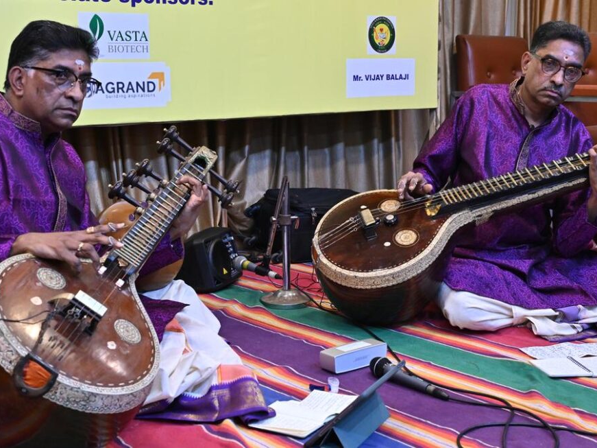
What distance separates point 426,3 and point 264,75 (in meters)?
1.28

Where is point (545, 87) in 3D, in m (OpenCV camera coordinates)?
(0.93, -0.51, 2.87)

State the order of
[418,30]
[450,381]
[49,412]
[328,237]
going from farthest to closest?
1. [418,30]
2. [328,237]
3. [450,381]
4. [49,412]

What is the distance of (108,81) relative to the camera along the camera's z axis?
11.5 feet

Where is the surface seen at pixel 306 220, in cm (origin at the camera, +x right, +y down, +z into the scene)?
(4, -2, 405)

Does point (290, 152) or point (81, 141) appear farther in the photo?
point (290, 152)

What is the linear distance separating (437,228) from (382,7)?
2.04m

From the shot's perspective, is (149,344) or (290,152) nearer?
(149,344)

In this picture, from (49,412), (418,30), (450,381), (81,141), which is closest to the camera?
(49,412)

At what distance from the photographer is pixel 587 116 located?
5.08 m

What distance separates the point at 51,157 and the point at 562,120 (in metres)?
1.95

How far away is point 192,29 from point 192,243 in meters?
1.03

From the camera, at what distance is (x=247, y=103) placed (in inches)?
155

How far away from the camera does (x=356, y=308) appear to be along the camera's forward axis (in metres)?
2.90

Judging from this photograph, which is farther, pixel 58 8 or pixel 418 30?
pixel 418 30

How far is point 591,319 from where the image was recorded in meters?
2.92

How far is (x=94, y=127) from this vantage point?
3.86m

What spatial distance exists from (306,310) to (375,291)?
1.99ft

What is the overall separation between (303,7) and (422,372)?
2251 millimetres

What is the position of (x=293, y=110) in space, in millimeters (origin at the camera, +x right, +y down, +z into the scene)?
(-25, -607, 4119)

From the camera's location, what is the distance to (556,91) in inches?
113

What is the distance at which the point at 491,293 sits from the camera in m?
2.90

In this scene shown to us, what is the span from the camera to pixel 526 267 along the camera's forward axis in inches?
117
